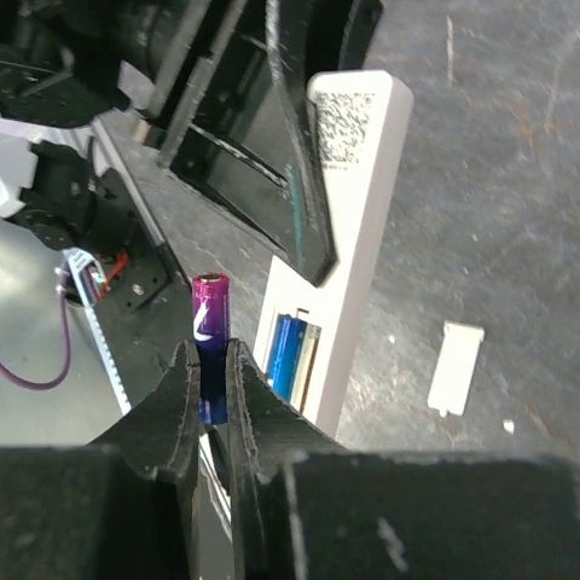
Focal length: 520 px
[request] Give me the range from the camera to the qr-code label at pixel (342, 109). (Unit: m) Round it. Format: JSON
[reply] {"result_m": 0.19}
